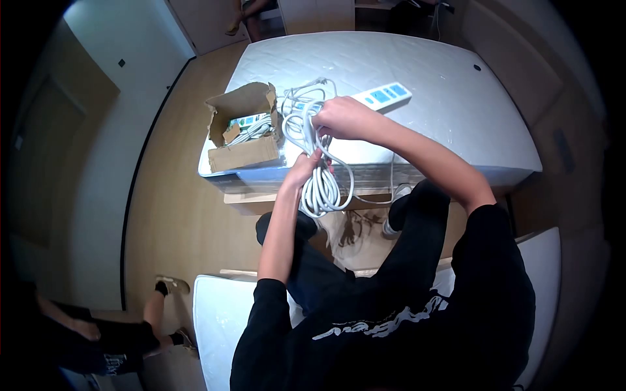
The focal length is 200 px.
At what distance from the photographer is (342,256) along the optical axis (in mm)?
1026

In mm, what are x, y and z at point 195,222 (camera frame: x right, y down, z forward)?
(-750, 186, 1138)

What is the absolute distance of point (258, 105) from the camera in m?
0.875

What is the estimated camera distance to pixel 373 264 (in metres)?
0.951

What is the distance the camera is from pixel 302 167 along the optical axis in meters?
0.385

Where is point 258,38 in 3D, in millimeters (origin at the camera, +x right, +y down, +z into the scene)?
(-552, -1610, 1551)

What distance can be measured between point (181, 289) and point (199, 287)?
561 millimetres

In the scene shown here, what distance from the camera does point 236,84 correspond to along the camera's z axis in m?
0.952

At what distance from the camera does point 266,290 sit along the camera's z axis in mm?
359

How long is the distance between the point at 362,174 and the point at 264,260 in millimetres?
506

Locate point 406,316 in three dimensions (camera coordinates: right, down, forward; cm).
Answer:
(14.3, 18.3, 23.5)

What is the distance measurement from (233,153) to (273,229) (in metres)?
0.382

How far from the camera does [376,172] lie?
78.5cm

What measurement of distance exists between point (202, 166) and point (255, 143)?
0.352 meters

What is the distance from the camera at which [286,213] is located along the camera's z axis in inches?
15.66

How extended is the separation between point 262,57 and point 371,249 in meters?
1.279

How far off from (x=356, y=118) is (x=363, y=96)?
4.10 inches

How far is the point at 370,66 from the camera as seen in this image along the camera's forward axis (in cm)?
86.9
